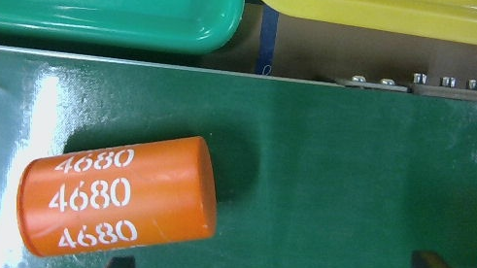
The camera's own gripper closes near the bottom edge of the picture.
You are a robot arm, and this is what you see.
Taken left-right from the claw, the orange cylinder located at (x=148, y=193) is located 2 inches to the left.
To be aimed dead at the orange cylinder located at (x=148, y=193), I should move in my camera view up.
